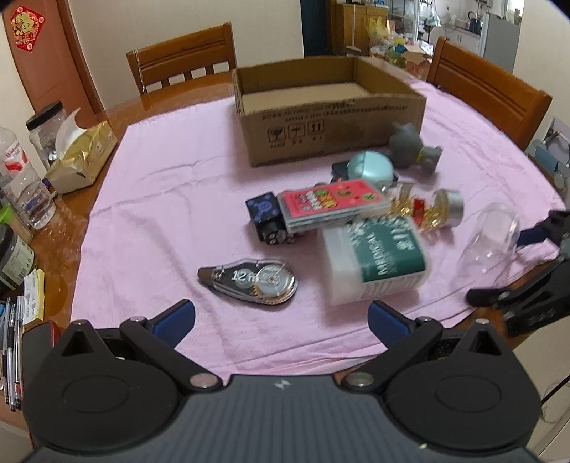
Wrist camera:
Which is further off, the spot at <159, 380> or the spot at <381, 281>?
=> the spot at <381, 281>
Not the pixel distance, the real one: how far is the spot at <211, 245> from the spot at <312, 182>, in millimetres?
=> roughly 137mm
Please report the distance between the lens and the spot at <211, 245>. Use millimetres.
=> roughly 257mm
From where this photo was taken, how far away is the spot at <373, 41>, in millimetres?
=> roughly 2841mm
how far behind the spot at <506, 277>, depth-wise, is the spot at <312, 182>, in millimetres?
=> roughly 105mm
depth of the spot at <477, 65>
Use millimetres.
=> roughly 427mm
